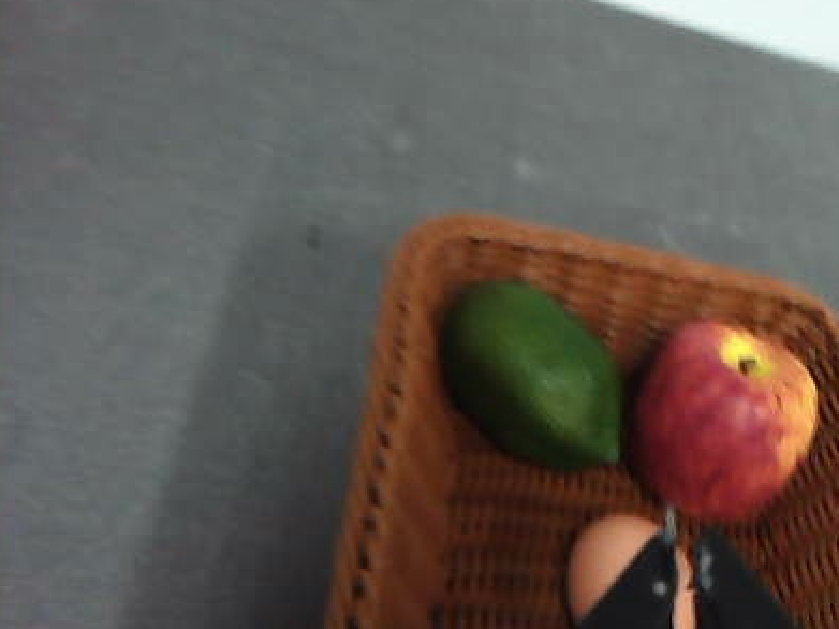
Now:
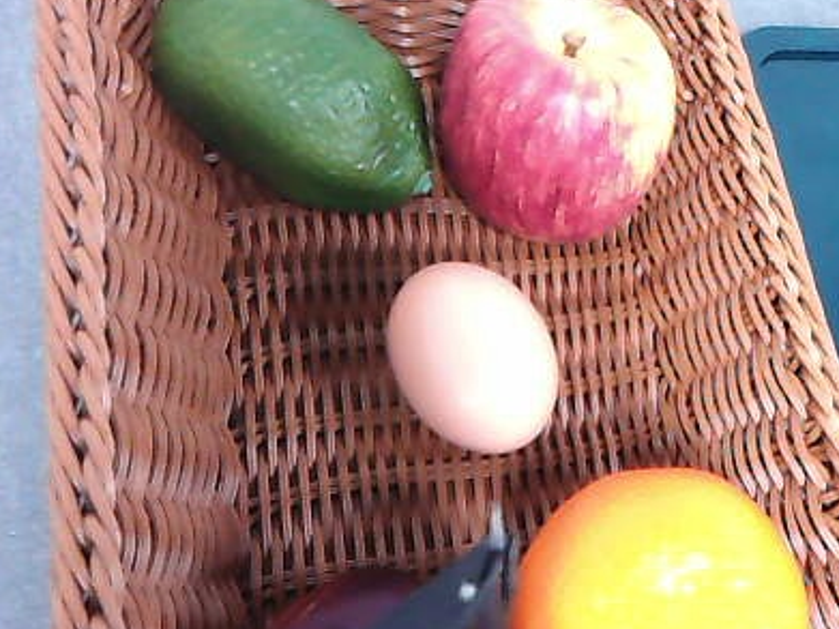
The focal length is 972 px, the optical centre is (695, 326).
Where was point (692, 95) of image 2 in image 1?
[823, 422]
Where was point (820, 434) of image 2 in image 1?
out of view
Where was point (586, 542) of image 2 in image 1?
out of view
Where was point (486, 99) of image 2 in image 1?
[678, 393]
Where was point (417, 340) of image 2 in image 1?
[590, 571]
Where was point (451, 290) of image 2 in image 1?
[624, 535]
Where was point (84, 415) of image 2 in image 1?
[365, 567]
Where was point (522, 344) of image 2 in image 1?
hidden
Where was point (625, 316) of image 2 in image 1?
hidden
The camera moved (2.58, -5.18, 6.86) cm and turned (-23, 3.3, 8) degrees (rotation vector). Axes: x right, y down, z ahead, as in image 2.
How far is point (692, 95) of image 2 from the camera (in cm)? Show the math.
Match in image 1: (823, 422)
Lens distortion: small
Without the rotation = (823, 422) rotated by (23, -3.3, -8) degrees = (755, 8)
Parallax in y = 8 - 95 = -87 px
Pixels from centre = 8 - 326 = -318 px
Depth = (focal length · move down - pixels from centre · move ahead) / parallax = (972 · (-5.18) - (-318) · 6.86) / (-87) = (-5034.96 - (-2181.48)) / (-87) = -2853.48 / (-87) = 32.8 cm
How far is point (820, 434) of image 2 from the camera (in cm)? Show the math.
Match in image 1: out of view, so can't triangulate
Depth by eye ≈ 27.9 cm
